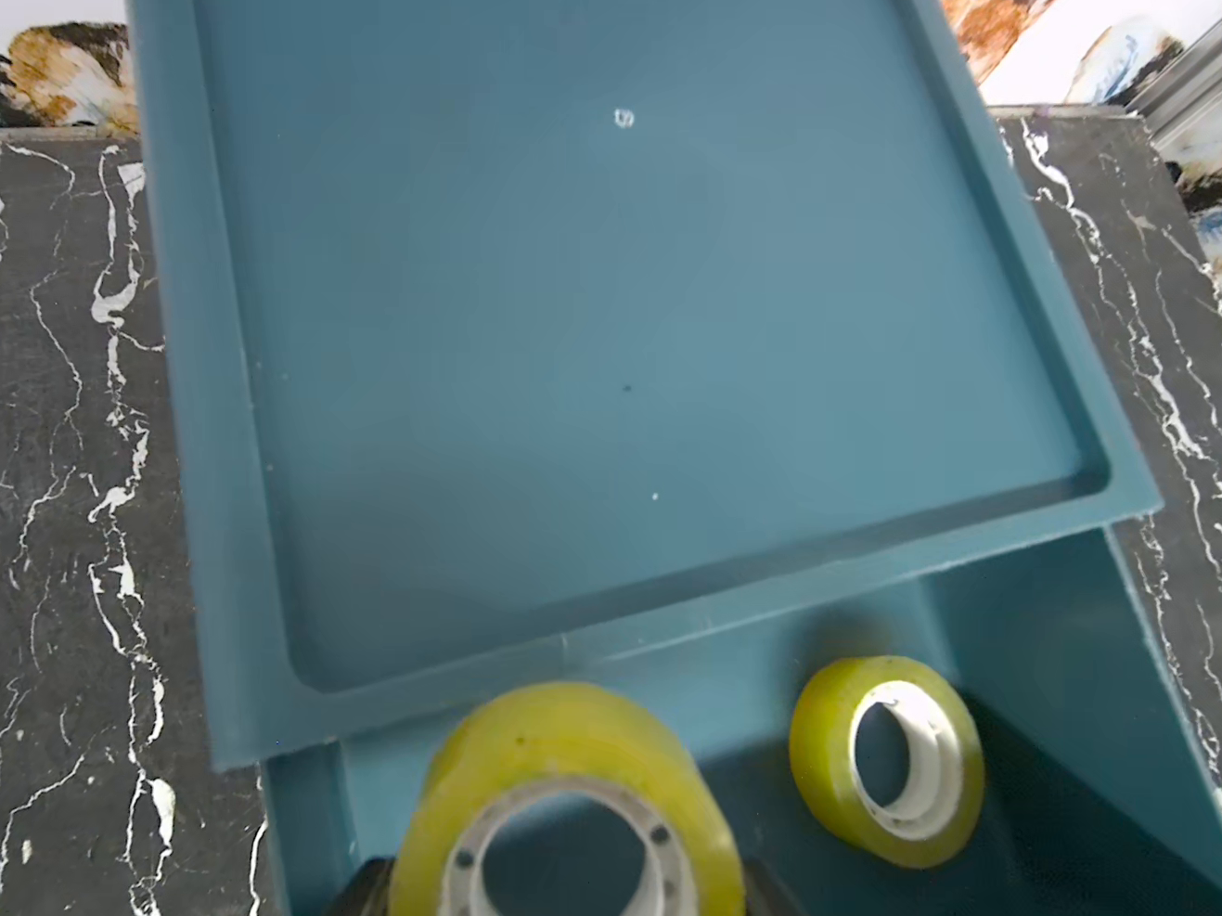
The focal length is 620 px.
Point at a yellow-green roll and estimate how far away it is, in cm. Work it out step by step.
Position in the image: (563, 726)
Endpoints: (391, 891), (745, 891)
Span in the image = 745 - 391 = 354 px
Real span ≈ 4.6 cm
Distance from the camera = focal length × real span / span in the image = 620 × 4.6 / 354 = 8.1 cm
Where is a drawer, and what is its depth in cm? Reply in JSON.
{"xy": [1144, 726], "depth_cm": 14.1}
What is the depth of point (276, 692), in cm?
9.2
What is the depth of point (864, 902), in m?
0.171
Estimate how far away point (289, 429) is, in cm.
10.7
